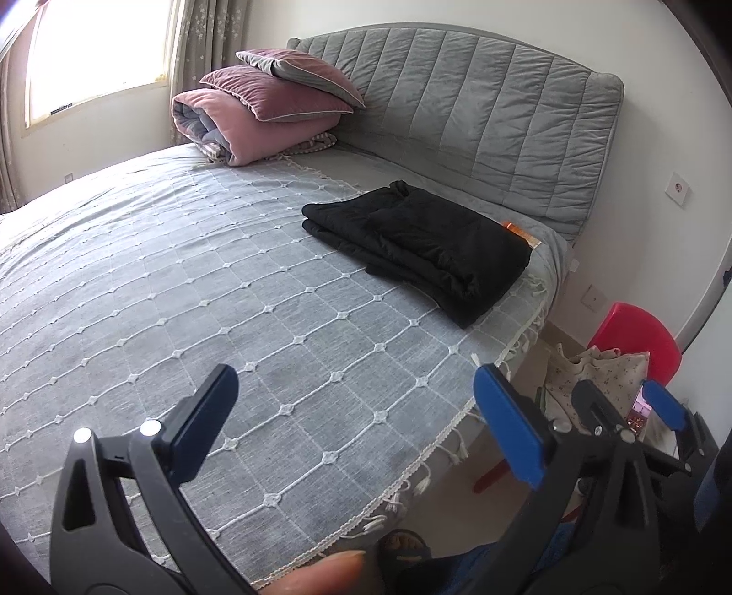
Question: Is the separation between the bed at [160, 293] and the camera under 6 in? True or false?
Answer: false

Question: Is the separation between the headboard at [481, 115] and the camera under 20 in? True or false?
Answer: false

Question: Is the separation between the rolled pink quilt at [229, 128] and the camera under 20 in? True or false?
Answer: false

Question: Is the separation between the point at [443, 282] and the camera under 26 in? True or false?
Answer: true

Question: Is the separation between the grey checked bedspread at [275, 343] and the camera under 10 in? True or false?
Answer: false

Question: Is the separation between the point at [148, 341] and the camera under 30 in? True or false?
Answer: true

